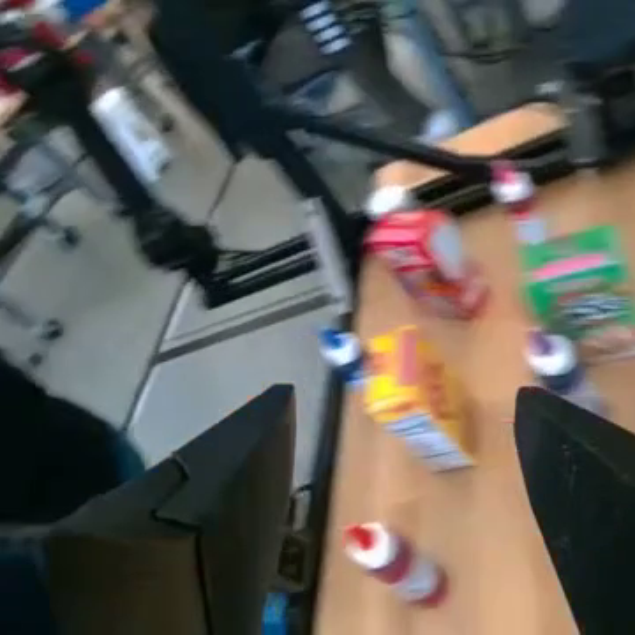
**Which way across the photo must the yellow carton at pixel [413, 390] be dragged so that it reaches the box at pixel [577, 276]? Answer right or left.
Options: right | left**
right

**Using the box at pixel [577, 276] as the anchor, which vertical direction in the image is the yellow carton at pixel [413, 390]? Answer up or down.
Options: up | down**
down

